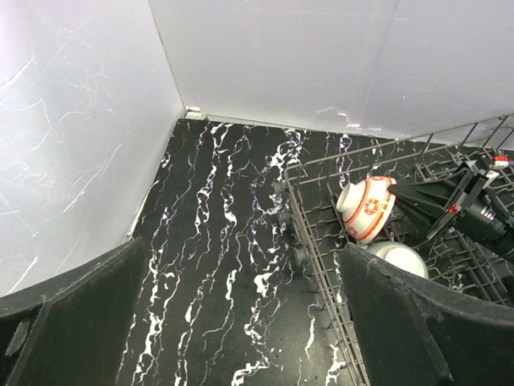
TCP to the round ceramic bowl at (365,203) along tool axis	23.8 cm
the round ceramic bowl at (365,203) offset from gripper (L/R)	right: 17.7 cm
